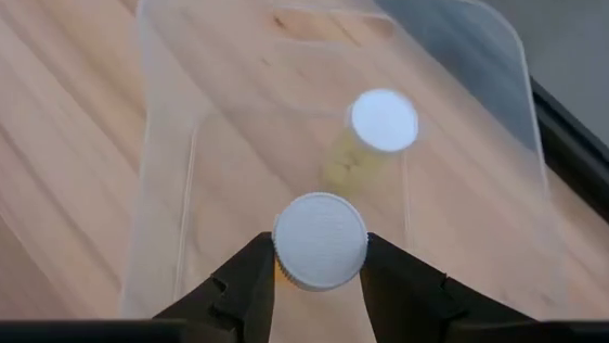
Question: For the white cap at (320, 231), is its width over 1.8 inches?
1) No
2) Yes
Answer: 1)

